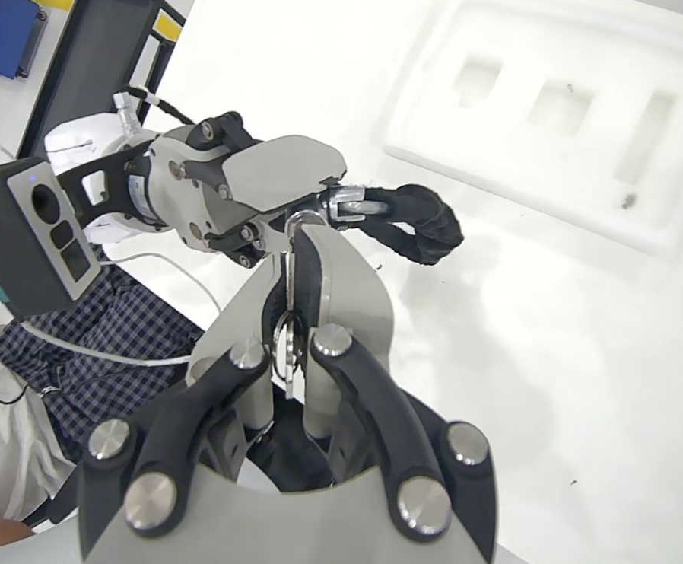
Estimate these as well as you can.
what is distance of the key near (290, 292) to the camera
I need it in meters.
0.115 meters
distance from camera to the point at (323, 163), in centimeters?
17.2 centimeters
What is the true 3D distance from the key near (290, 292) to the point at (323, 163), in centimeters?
8.4 centimeters
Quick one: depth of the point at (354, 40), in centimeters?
46.9 centimeters
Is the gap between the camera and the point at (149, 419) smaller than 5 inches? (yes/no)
yes
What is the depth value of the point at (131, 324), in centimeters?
66.2 centimeters
